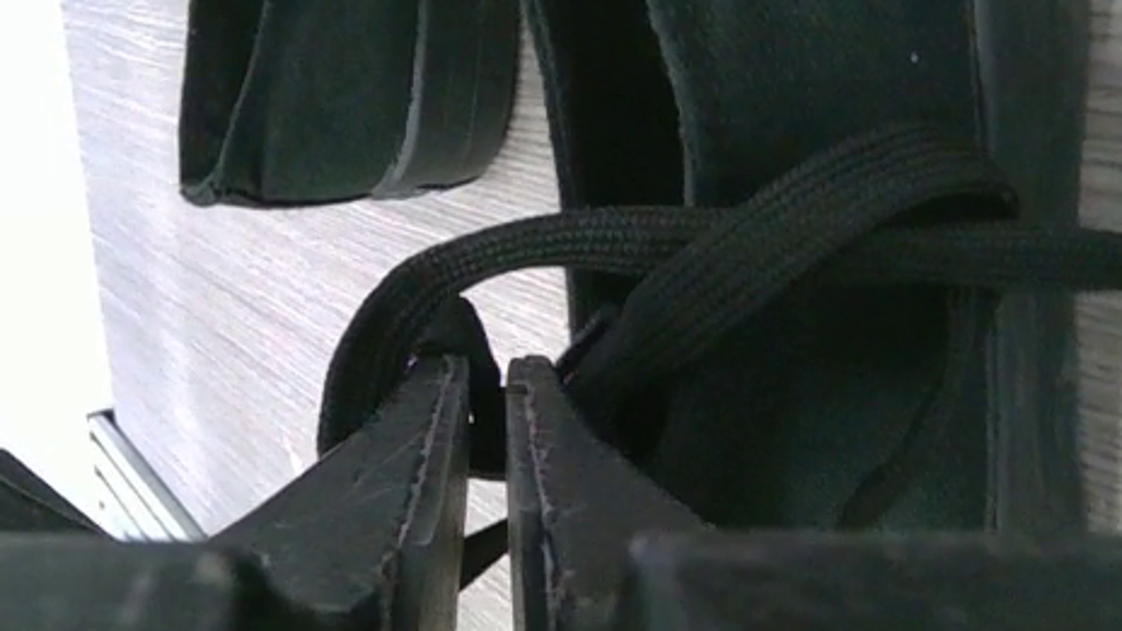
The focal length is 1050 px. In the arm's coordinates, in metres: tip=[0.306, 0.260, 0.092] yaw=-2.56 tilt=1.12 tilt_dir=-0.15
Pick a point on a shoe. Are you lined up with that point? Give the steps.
Shoe: at (351, 39)
Spot straight below the gripper: (839, 295)
Error right in the picture ~ -0.103 m
Error up in the picture ~ 0.044 m
Picture right, in the arm's axes = (cos(yaw), sin(yaw)) = (cos(-2.56), sin(-2.56)) = (-0.836, -0.549)
Picture up, in the arm's axes = (-sin(yaw), cos(yaw)) = (0.549, -0.836)
Move = error right * picture right + error up * picture up = -0.103 * (-0.836, -0.549) + 0.044 * (0.549, -0.836) = (0.110, 0.020) m
Goal = tip + move = (0.306, 0.260) + (0.110, 0.020) = (0.416, 0.280) m
Distance to move = sqrt(0.110**2 + 0.020**2) = 0.112 m
Lined up (within 0.02 m)? 0.112 >= 0.02, so no
